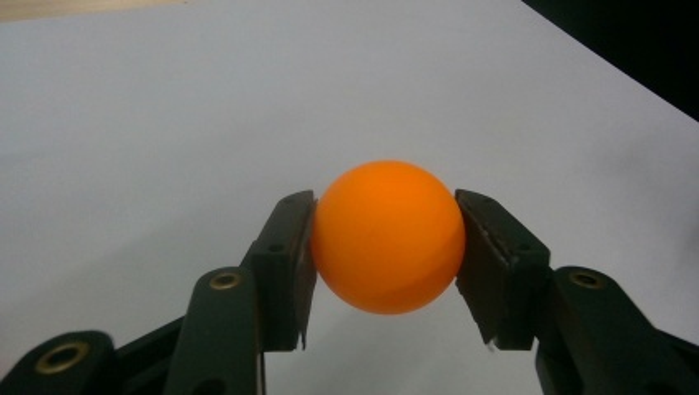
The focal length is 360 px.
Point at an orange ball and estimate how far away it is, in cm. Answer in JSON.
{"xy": [389, 231], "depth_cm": 6.7}
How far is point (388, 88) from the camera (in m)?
0.288
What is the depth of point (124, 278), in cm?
15.9
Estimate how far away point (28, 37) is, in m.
0.225
